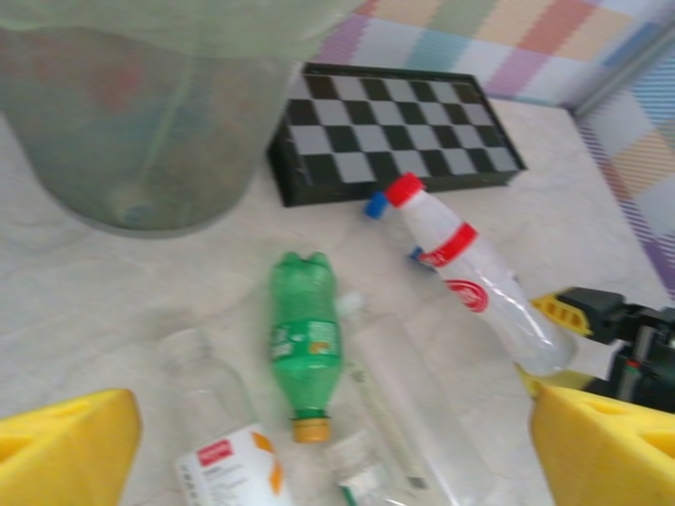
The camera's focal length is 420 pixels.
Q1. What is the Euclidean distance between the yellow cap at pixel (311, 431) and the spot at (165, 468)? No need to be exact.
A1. I get 115 millimeters.

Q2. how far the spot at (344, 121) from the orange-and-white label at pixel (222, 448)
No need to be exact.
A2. Looks like 370 millimeters.

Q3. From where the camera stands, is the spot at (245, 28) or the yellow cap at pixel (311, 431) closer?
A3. Pretty sure it's the spot at (245, 28).

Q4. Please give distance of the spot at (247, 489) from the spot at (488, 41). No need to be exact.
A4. Straight line: 667 millimeters.

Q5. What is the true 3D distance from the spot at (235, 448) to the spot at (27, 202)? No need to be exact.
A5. Approximately 283 millimeters.

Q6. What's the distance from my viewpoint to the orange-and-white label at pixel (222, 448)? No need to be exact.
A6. I'd say 275 millimeters.

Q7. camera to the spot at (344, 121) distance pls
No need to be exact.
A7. Maybe 491 millimeters.

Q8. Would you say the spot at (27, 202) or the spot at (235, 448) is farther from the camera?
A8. It's the spot at (27, 202).

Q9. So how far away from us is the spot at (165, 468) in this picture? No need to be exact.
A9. That's 313 millimeters.

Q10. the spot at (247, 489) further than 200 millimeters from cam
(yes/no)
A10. yes

